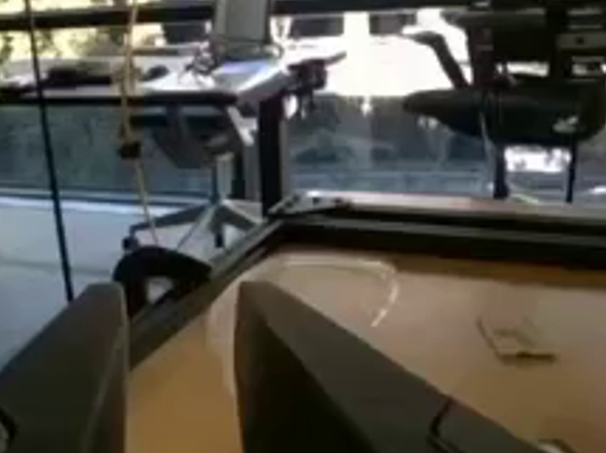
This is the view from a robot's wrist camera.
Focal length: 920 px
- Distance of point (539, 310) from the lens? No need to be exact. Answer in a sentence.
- I'd estimate 0.7 m.
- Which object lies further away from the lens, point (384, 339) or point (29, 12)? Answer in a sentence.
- It's point (29, 12).
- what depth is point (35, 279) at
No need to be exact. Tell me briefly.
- Maybe 3.0 m.
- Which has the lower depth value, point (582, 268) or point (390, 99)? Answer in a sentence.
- Pretty sure it's point (582, 268).
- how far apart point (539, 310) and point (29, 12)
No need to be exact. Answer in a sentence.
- I get 3.1 m.
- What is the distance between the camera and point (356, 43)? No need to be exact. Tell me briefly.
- About 3.2 m from the camera.
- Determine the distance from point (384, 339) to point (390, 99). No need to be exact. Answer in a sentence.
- My estimate is 2.6 m.
